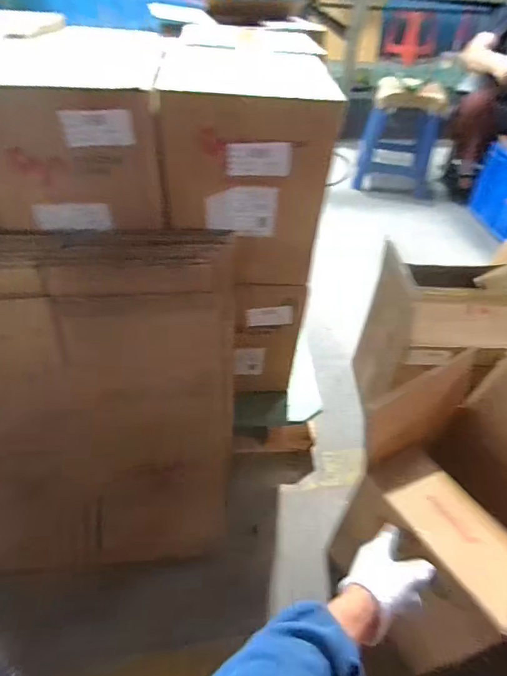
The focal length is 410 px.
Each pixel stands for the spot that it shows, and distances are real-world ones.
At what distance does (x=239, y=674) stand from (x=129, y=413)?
495 millimetres

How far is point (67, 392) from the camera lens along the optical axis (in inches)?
27.87

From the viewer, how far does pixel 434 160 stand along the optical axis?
6.783 feet

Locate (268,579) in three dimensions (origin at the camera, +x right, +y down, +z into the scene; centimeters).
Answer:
(2.7, 44.3, 75.7)

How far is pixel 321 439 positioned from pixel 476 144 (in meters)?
1.57

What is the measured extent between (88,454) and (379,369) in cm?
63.2

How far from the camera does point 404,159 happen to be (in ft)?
6.58

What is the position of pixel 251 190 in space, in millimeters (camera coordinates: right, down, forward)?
(-2, -214, 596)

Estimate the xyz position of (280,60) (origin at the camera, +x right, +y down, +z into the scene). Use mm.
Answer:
(41, -423, 629)

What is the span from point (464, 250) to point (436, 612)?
123.5 cm

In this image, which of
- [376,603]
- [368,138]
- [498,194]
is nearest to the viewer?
[376,603]

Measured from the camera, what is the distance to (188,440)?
0.78 meters

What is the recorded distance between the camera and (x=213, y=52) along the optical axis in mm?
650

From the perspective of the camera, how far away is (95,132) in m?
0.53

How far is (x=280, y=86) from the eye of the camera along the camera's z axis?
0.55 meters

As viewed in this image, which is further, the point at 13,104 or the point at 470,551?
the point at 470,551

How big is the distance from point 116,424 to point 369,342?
615 mm

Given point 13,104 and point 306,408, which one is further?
point 306,408

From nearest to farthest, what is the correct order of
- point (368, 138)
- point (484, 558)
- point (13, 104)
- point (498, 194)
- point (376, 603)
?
point (376, 603)
point (13, 104)
point (484, 558)
point (498, 194)
point (368, 138)

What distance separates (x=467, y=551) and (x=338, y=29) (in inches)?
100.18

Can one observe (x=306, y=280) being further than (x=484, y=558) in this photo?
Yes

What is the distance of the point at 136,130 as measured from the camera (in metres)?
0.53

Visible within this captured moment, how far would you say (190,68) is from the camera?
0.57m
